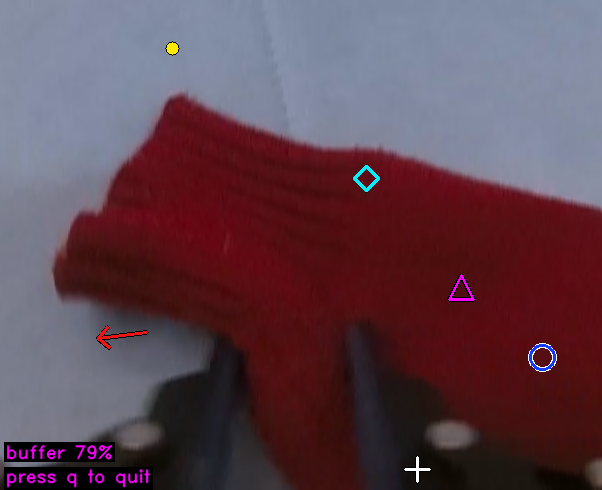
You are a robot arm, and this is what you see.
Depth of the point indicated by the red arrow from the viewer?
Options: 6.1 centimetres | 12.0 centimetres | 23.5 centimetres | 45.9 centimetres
12.0 centimetres
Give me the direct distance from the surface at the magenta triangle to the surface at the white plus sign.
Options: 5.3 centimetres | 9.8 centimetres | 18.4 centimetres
5.3 centimetres
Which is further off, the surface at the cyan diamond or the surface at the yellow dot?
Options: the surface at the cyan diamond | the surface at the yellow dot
the surface at the yellow dot
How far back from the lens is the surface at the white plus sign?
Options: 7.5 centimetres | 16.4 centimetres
7.5 centimetres
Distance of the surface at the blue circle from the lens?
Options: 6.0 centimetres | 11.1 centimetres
11.1 centimetres
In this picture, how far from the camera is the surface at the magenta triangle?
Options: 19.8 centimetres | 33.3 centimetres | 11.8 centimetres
11.8 centimetres
